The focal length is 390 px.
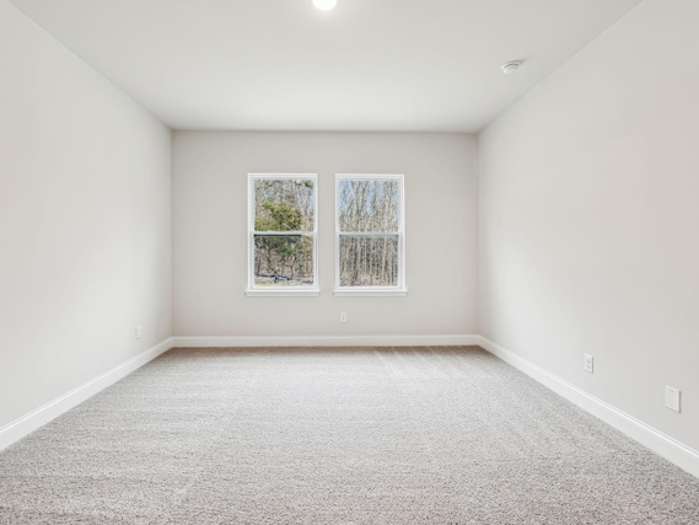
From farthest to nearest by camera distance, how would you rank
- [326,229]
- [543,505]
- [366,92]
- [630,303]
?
[326,229], [366,92], [630,303], [543,505]

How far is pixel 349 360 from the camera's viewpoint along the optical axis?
3.97 meters

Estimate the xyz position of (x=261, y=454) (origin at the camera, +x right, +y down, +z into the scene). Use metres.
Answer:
(-0.48, 1.03, 2.08)

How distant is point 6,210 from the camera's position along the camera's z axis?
2135 mm

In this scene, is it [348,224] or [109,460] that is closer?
[109,460]

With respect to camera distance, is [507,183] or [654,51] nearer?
[654,51]

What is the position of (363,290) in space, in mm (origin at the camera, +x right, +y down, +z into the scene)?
(155, 335, 4637)

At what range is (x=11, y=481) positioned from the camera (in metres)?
1.79

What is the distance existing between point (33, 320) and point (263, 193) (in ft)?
8.87

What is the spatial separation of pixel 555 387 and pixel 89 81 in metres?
4.30

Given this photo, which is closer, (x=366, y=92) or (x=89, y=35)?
(x=89, y=35)

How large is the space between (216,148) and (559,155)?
11.4 feet

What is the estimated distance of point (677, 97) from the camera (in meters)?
2.07

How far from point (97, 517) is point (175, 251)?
10.8 ft

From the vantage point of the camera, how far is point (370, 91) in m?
3.42

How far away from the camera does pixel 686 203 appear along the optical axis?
6.61 feet

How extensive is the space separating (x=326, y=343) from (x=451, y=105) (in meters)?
2.88

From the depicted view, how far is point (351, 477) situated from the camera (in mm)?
1873

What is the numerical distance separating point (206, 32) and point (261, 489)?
2.68 meters

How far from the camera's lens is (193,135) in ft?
14.6

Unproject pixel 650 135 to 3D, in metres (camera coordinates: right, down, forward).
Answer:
(1.67, -0.70, 2.23)

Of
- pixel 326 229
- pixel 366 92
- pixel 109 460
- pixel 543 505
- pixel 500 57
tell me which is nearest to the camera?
pixel 543 505

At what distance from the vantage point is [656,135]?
2.19 metres
